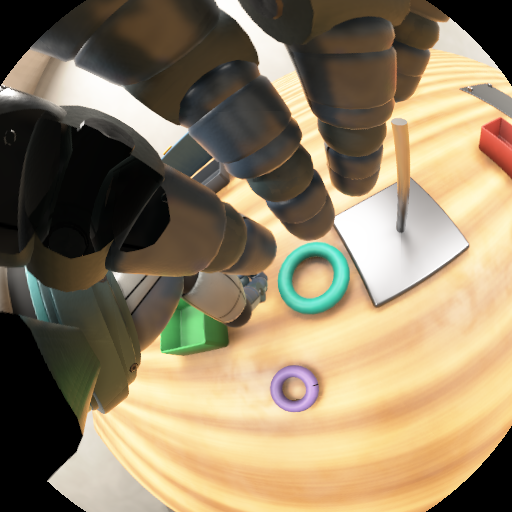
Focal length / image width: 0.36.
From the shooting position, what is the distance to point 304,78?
1.6 cm

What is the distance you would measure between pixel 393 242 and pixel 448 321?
0.298ft

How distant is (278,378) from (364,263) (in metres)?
0.13

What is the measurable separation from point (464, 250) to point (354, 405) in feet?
0.55

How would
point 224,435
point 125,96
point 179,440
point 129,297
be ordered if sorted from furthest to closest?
1. point 125,96
2. point 179,440
3. point 224,435
4. point 129,297

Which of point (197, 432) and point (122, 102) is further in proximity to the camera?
point (122, 102)

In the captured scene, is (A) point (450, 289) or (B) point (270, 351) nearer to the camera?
(A) point (450, 289)

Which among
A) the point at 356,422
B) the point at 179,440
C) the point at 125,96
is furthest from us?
the point at 125,96

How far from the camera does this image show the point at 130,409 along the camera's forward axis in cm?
25.6

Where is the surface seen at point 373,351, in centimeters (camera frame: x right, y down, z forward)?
(9.8, 8.0, 11.8)

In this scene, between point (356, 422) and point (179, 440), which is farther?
point (179, 440)

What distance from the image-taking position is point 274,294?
0.20 meters

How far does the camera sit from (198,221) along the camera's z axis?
2.1cm

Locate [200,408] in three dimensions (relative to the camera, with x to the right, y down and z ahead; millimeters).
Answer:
(-73, 202, 179)

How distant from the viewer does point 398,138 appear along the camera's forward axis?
6.7cm

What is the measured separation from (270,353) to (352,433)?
11.7cm

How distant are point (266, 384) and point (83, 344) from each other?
18.1 cm

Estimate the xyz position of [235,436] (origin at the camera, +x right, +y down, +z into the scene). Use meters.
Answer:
(-0.023, 0.205, 0.138)

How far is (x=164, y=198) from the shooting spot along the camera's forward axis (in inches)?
1.17

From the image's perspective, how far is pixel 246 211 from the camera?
0.972 feet

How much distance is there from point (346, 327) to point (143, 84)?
18.1 cm

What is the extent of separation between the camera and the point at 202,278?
81 millimetres

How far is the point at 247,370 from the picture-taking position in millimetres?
175
